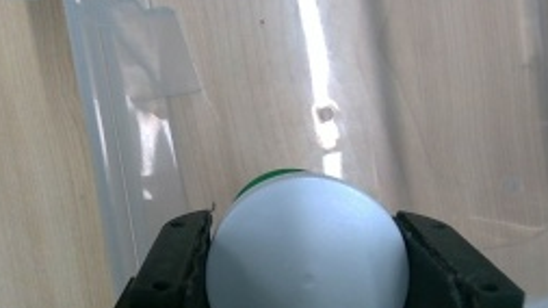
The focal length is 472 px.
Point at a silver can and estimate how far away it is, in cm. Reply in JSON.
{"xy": [304, 276], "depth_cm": 9.0}
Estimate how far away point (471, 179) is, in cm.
21.2
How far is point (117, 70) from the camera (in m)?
0.202
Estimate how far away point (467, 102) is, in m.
0.209
